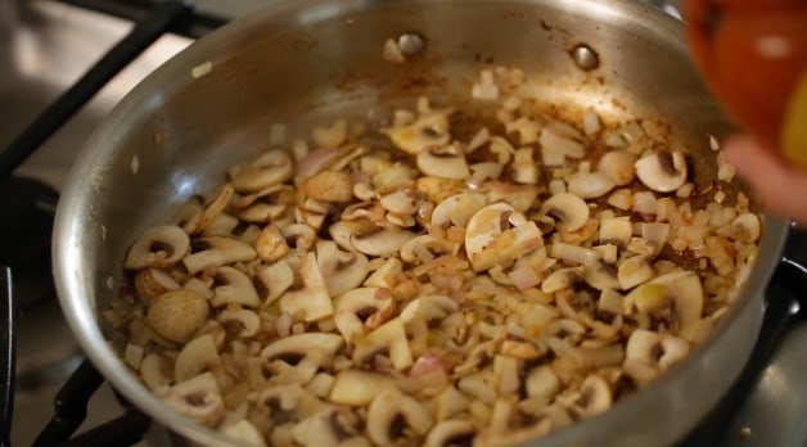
distance from camera to the mushroom slice with browned edge near 301,347 (centimetres)?
Answer: approximately 63.0 cm
The length of the mushroom slice with browned edge near 301,347 is what (centimetres)?
Answer: approximately 3.2 cm
